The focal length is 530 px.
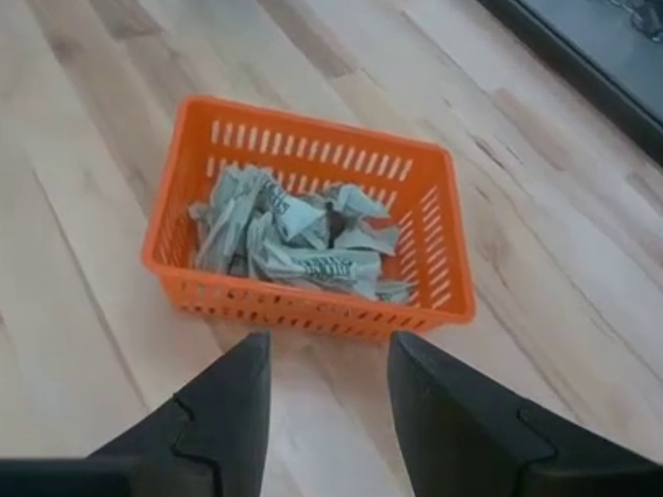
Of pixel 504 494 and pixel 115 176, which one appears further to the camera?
pixel 115 176

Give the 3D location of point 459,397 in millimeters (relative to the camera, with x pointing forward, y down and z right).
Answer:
(77, 21, 18)

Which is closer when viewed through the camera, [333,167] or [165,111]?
[333,167]

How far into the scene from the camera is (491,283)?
345 millimetres

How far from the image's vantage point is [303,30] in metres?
0.44

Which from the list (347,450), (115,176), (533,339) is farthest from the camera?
(533,339)

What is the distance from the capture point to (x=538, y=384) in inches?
12.31

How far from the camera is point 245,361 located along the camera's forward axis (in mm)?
88

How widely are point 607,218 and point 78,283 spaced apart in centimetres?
36.7

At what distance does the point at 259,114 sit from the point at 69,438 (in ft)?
0.61

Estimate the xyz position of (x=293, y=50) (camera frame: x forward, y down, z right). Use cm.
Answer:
(42.5, -15.6, -3.1)

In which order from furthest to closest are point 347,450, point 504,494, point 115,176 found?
1. point 115,176
2. point 347,450
3. point 504,494

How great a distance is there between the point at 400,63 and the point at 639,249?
23.0cm

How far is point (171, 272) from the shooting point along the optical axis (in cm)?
22.1

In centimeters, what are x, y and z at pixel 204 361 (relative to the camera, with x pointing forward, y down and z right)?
(26.2, 5.6, -6.3)

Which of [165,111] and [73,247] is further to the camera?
[165,111]

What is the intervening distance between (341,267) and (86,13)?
0.29 metres

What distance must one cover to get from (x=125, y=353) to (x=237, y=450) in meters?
0.21

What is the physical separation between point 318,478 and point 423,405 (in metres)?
0.18

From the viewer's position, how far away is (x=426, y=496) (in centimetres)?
8.7

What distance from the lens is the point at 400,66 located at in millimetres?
451

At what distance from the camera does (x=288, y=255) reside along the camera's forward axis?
256mm

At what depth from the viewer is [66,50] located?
35.6 centimetres
